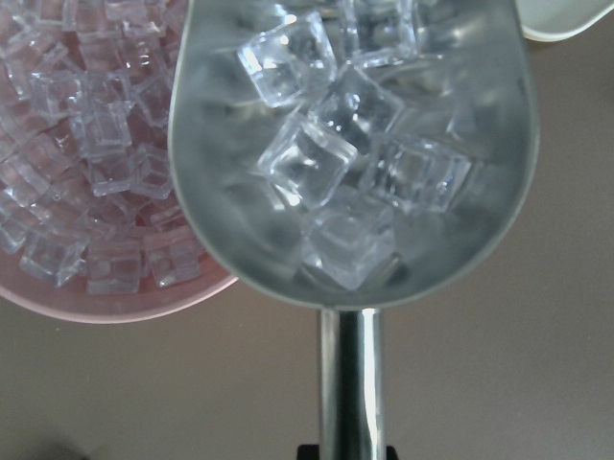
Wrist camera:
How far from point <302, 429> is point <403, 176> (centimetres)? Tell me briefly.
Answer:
The Euclidean distance from point <403, 176> to point <302, 429> measures 20.3 cm.
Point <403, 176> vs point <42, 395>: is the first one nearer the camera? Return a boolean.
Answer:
True
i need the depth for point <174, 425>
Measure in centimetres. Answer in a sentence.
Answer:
From the viewpoint of this photo, point <174, 425> is 27.7 cm away.
